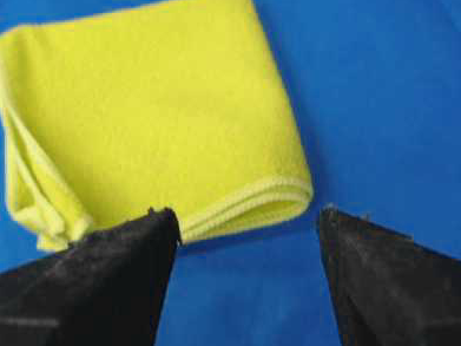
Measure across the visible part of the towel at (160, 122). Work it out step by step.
Real size ≈ 13.8 cm
Edge pixels: (5, 153), (289, 98)
Size in pixels = √((289 − 5)² + (153 − 98)²) = 289 px
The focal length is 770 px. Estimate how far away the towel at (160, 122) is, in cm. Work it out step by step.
Depth = focal length × real size / size in pixels = 770 × 13.8 / 289 = 36.8 cm
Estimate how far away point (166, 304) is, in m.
0.333
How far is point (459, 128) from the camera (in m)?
0.370
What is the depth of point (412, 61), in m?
0.395
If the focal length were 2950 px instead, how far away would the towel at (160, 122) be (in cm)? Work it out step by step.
Depth = focal length × real size / size in pixels = 2950 × 13.8 / 289 = 140.9 cm
